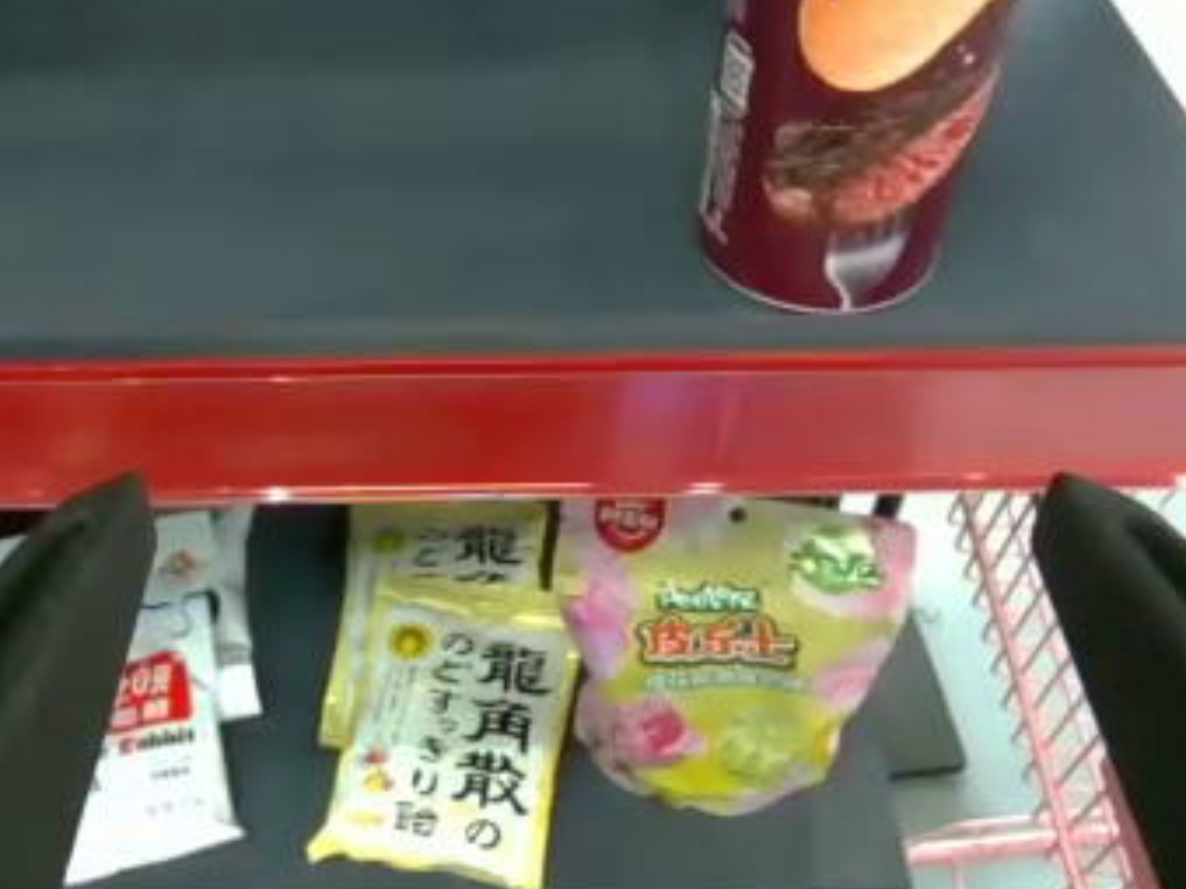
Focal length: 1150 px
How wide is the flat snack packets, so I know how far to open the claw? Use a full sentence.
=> Side to side, the width of the flat snack packets is about 0.117 meters.
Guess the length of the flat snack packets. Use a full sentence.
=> Physically, the flat snack packets is about 0.182 meters in length.
